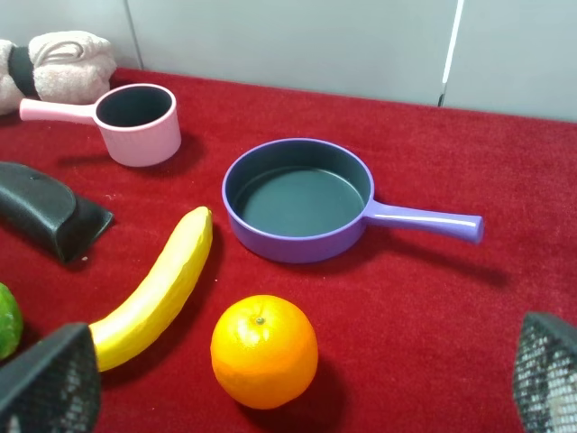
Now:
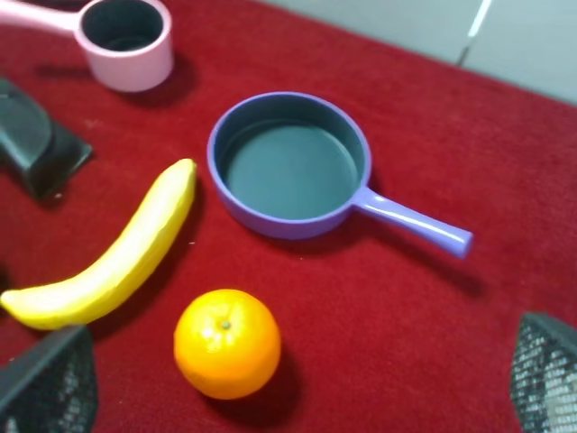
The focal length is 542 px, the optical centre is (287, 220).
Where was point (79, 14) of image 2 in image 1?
[95, 104]
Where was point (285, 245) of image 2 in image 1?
[306, 269]
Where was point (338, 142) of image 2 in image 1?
[341, 177]
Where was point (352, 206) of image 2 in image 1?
[365, 217]
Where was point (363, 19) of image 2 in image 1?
[344, 83]
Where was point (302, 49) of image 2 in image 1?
[294, 113]
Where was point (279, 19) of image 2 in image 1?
[269, 95]
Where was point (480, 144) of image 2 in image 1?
[474, 161]
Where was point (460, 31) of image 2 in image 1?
[432, 78]
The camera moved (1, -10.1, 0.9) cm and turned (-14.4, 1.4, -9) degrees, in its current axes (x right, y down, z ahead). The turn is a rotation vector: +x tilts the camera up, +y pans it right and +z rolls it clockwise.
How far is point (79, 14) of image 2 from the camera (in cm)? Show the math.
Match in image 1: (95, 104)
Lens distortion: small
Without the rotation = (95, 104) rotated by (14.4, -1.4, 9) degrees = (94, -86)
Parallax in y = -86 − 14 = -100 px
Pixels from centre = -86 − 220 = -306 px
Depth = (focal length × move down − pixels from centre × move ahead) ÷ parallax = (542 × (-10.1) − (-306) × 0.9) ÷ (-100) = (-5474.2 − (-275.4)) ÷ (-100) = -5198.8 ÷ (-100) = 52.0 cm
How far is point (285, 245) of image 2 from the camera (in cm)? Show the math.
Match in image 1: (306, 269)
Lens distortion: small
Without the rotation = (306, 269) rotated by (14.4, -1.4, 9) degrees = (296, 134)
Parallax in y = 134 − 245 = -111 px
Pixels from centre = 134 − 220 = -86 px
Depth = (focal length × move down − pixels from centre × move ahead) ÷ parallax = (542 × (-10.1) − (-86) × 0.9) ÷ (-111) = (-5474.2 − (-77.4)) ÷ (-111) = -5396.8 ÷ (-111) = 48.6 cm
